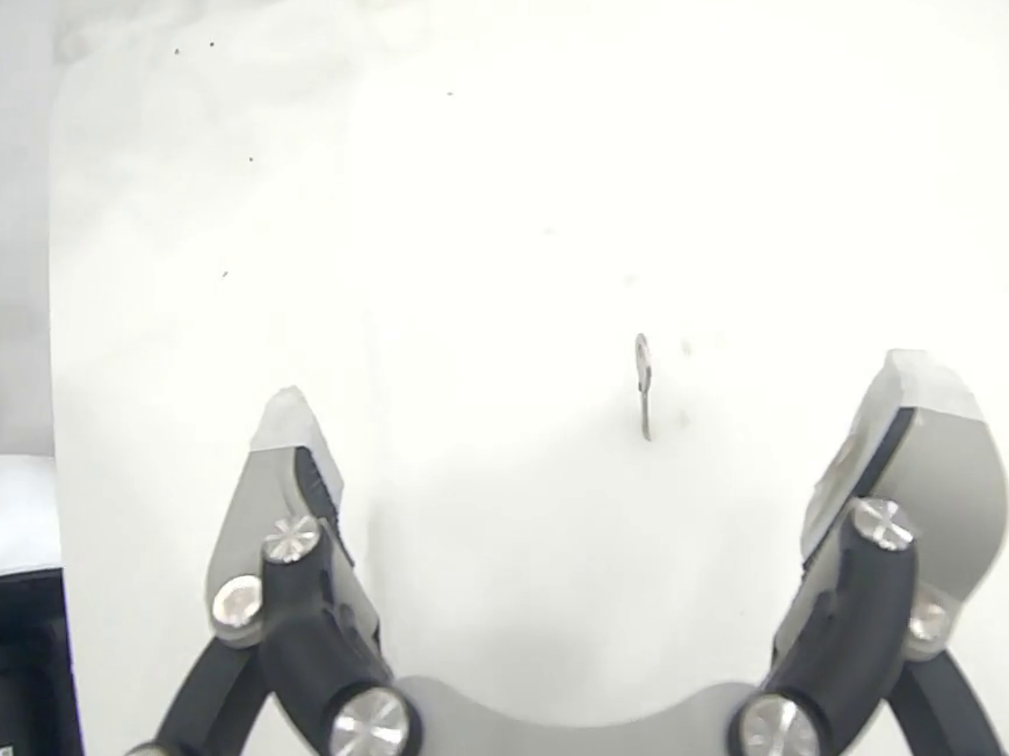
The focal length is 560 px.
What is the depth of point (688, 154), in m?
0.24
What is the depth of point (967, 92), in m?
0.27
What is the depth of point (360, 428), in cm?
19.0
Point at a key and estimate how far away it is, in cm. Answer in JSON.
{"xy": [643, 383], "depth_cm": 19.5}
